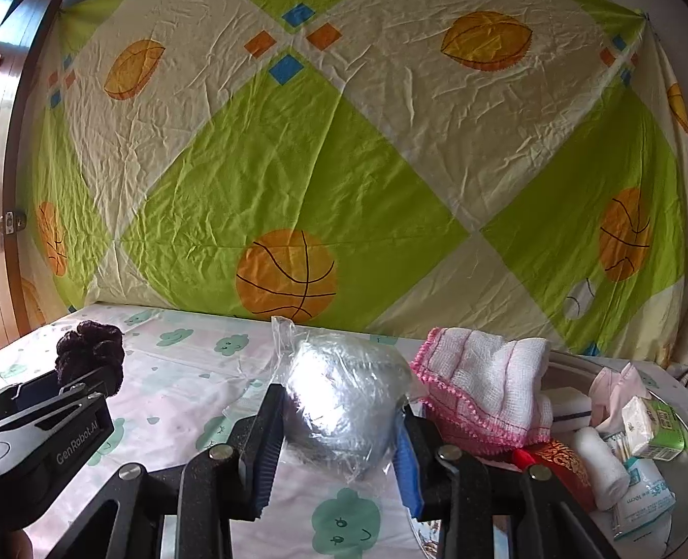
In this photo, does point (x=553, y=130) lie less than 30 inches from the point the shot was taken from? Answer yes or no.
yes
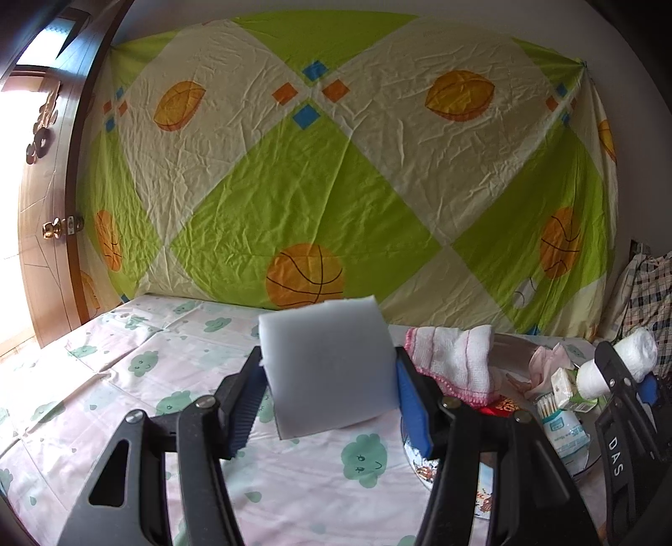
In this photo, does point (x=215, y=169) lie less than 29 inches from the point the shot was taken from? Answer yes or no.
yes
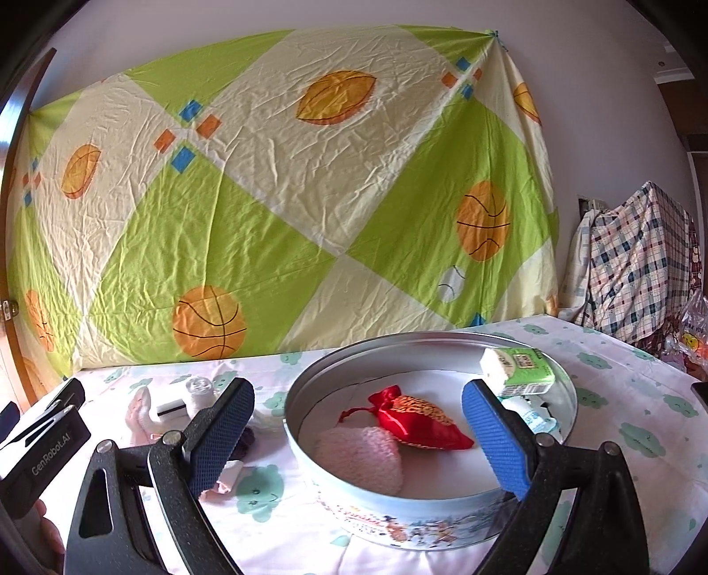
In this photo, does point (x=382, y=232) lie less than 7 inches from the point the shot was taken from? Answer yes or no.
no
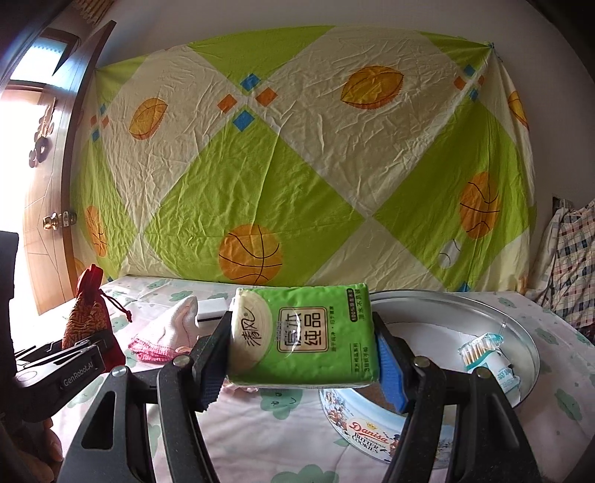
In this photo, does point (x=368, y=92) lie less than 7.8 inches from the point the shot was taken from? Answer yes or no.
no
